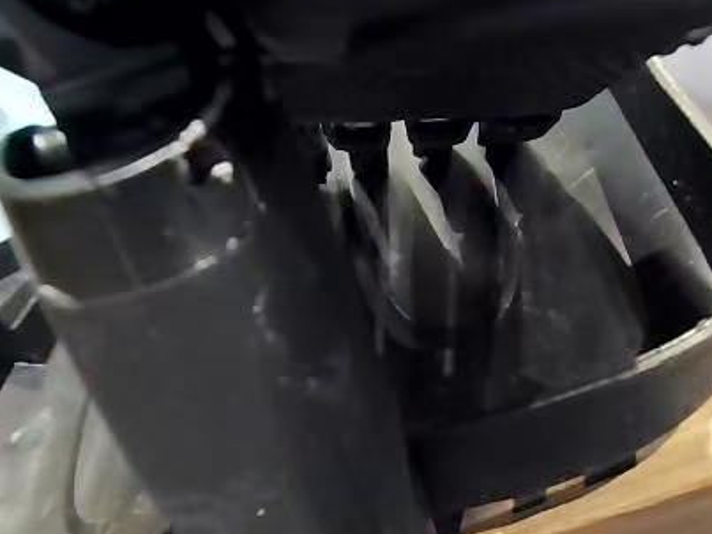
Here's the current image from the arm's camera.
[request] What's the straight distance from the spot at (174, 207) over to the spot at (92, 416)?
[A] 13.5 cm [B] 19.1 cm
[reply] [A] 13.5 cm
[request] What's the straight distance from the spot at (460, 465) over to the spot at (488, 335)?
[A] 9.8 cm [B] 2.5 cm [C] 4.9 cm [D] 19.6 cm
[reply] [B] 2.5 cm
[request] What's the straight distance from the spot at (642, 41) over to the spot at (598, 450)?
[A] 3.4 cm [B] 1.6 cm [C] 7.2 cm [D] 0.7 cm
[reply] [C] 7.2 cm
